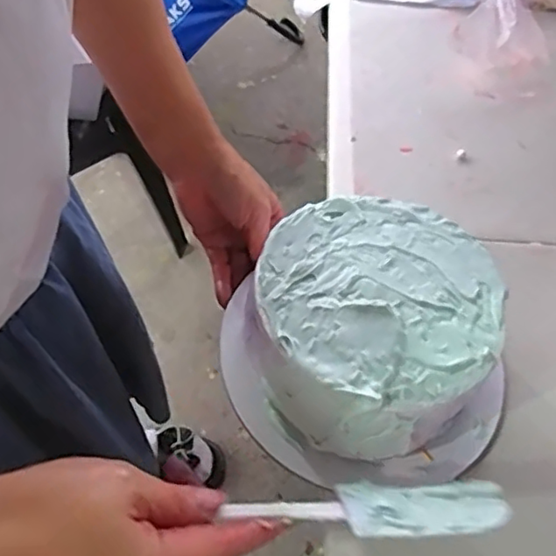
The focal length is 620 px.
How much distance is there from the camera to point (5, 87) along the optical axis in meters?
0.227

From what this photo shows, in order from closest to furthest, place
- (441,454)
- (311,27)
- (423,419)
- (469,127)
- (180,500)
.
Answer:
(180,500)
(423,419)
(441,454)
(469,127)
(311,27)

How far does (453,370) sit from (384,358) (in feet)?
0.129

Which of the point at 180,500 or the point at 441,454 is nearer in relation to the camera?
the point at 180,500

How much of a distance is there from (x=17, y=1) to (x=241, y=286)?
0.930 feet

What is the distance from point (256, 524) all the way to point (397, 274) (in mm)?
167

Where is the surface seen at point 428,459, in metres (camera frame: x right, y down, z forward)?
(0.094, 0.112, 0.419)

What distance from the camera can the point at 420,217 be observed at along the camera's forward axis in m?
0.420

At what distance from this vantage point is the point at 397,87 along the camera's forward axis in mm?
604

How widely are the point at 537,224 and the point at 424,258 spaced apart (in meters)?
0.178

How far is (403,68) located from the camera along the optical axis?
61.8cm

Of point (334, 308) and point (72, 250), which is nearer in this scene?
point (334, 308)

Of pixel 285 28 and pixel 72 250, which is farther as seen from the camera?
pixel 285 28

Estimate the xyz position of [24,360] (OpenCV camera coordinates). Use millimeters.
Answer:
(-192, 60, 460)

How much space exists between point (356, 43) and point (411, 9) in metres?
0.086

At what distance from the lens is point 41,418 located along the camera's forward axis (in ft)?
1.720

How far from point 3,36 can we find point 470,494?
317 millimetres

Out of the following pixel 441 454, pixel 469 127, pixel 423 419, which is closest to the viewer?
pixel 423 419

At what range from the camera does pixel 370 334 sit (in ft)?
1.197

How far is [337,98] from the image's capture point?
23.95 inches

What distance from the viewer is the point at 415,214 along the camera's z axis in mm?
420

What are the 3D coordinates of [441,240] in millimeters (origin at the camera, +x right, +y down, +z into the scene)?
(105, -27, 412)

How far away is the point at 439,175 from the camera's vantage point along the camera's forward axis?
55.2 centimetres
